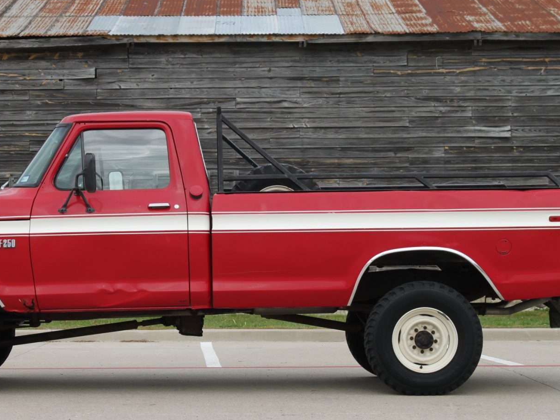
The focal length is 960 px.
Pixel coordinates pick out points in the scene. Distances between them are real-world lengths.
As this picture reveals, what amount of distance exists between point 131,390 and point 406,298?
8.29 ft

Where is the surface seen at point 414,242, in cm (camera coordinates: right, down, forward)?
(111, 27, 798)

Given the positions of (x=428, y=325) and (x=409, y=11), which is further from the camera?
(x=409, y=11)

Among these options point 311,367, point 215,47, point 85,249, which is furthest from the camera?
point 215,47

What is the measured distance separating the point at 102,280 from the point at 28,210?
853 millimetres

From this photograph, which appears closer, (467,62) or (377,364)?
(377,364)

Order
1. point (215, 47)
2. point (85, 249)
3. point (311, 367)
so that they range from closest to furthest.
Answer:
point (85, 249), point (311, 367), point (215, 47)

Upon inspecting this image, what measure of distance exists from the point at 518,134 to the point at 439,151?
1.45m

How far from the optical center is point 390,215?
7.99m

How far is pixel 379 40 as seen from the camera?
16964mm

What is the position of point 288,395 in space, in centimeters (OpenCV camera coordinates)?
(7, 157, 805)

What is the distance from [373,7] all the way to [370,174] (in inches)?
413

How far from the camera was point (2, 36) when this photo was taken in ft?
54.6

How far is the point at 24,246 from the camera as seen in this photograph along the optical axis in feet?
25.5

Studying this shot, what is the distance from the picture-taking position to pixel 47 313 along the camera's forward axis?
8.06m

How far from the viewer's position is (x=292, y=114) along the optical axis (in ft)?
56.8

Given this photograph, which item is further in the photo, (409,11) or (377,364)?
(409,11)

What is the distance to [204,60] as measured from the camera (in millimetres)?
17277

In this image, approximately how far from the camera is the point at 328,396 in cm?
801

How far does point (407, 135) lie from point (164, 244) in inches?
402

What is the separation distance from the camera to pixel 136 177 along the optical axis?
800cm

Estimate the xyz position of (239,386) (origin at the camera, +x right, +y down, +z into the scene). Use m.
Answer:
(-0.36, 1.61, 8.67)

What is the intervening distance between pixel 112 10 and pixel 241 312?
1147 centimetres
